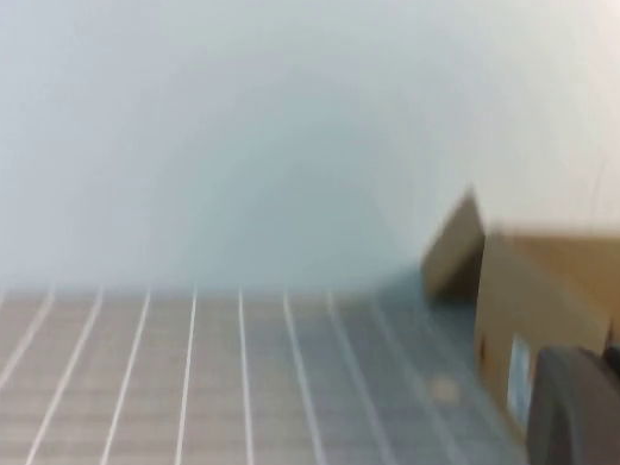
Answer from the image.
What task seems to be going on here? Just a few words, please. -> Unclear, perhaps handling a cardboard box
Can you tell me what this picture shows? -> A blurry view of a grey surface with pale stripes in front of a plain light wall, with an open cardboard box on the right and a dark object at the lower right edge.
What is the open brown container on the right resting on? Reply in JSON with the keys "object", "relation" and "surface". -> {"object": "open cardboard box", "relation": "on", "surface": "grey surface with pale stripes"}
Is distance camera to the box seen at 607,283 smaller than 0.3 meters? -> no
